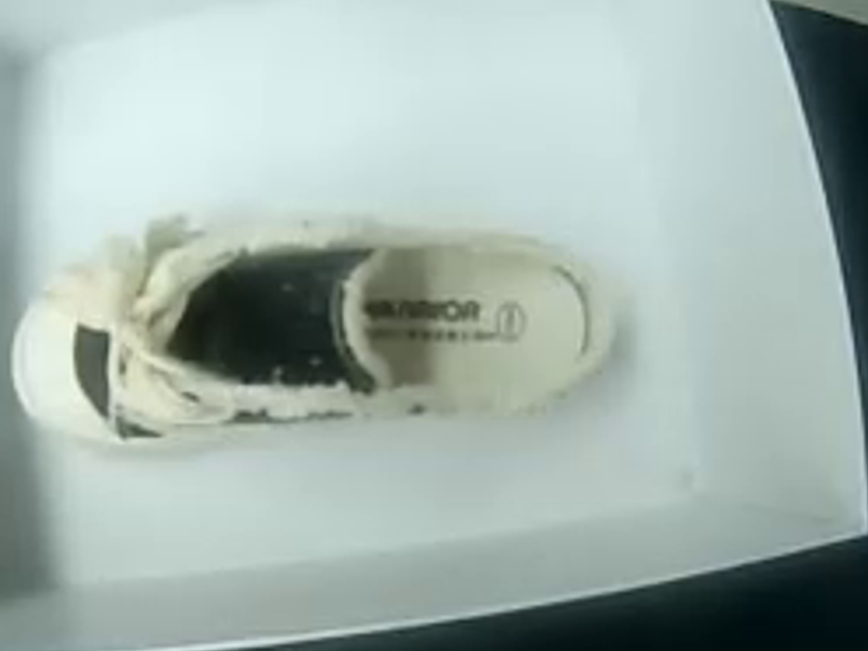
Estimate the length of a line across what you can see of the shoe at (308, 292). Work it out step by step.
True size: about 6.9 cm
Edges: (303, 225), (318, 417)
Size in pixels = sqrt((318 - 303)^2 + (417 - 225)^2) = 193 px
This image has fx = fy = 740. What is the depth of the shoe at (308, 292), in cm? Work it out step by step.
Distance from the camera = focal length * true size / size in pixels = 740 * 6.9 / 193 = 26.5 cm
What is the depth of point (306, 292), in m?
0.264
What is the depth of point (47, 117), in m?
0.337
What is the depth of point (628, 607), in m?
0.346
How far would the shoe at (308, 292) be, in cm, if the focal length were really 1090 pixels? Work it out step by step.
Distance from the camera = focal length * true size / size in pixels = 1090 * 6.9 / 193 = 39.0 cm
